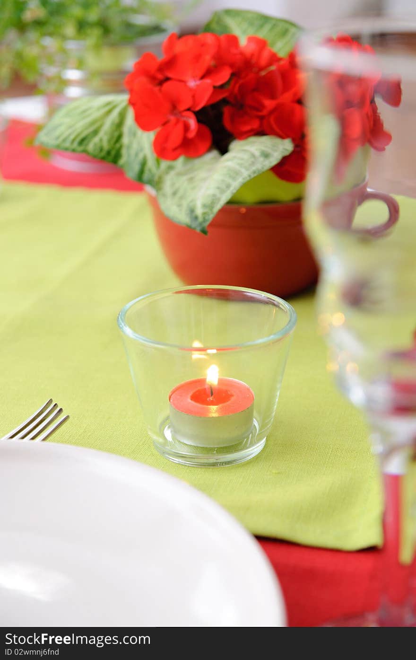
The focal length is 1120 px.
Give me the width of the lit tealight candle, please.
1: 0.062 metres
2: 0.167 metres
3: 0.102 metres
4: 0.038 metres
4
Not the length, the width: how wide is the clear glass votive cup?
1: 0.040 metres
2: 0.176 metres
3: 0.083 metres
3
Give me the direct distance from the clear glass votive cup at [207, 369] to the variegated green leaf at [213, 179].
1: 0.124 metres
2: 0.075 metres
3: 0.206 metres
1
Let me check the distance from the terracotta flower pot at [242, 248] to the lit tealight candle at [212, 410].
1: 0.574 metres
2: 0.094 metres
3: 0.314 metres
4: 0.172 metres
4
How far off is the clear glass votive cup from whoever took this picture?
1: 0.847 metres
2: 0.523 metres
2
